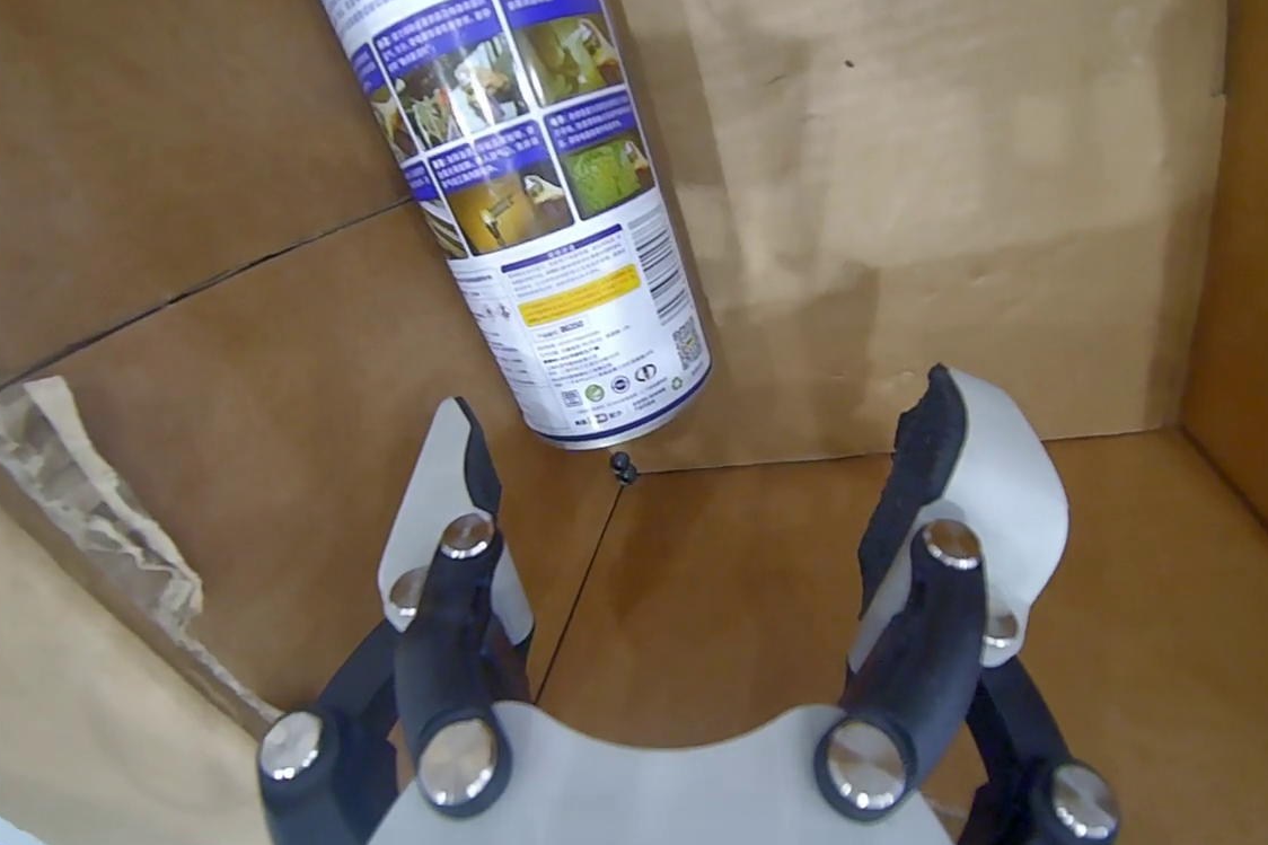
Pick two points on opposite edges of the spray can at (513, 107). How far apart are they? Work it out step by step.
True span ≈ 5.8 cm
Opposite edges: (390, 148), (625, 70)
Span in the image = sqrt((625 - 390)^2 + (148 - 70)^2) = 248 px
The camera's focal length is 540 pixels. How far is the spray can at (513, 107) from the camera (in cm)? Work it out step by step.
Distance = focal length * true span / span in the image = 540 * 5.8 / 248 = 12.6 cm
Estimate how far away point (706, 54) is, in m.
0.154
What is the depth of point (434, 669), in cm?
6.7
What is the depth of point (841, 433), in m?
0.215
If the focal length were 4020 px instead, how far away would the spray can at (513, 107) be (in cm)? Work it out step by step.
Distance = focal length * true span / span in the image = 4020 * 5.8 / 248 = 94.0 cm
